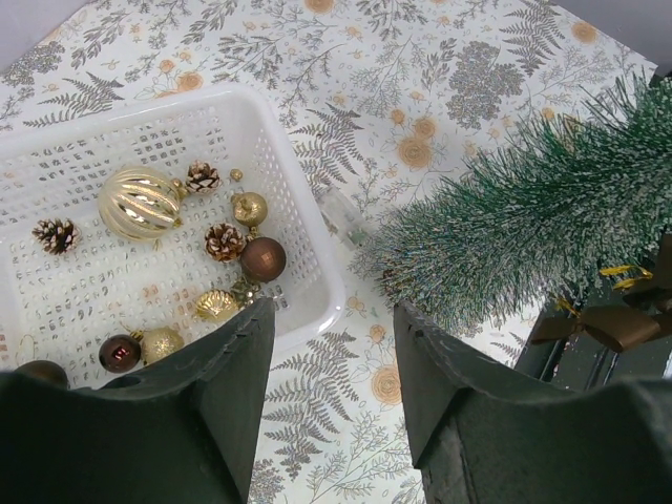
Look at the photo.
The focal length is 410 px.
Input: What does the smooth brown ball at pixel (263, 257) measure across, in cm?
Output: 4.6 cm
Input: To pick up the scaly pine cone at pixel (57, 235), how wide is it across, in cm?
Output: 3.4 cm
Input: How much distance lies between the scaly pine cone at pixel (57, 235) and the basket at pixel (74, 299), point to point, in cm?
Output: 6.9 cm
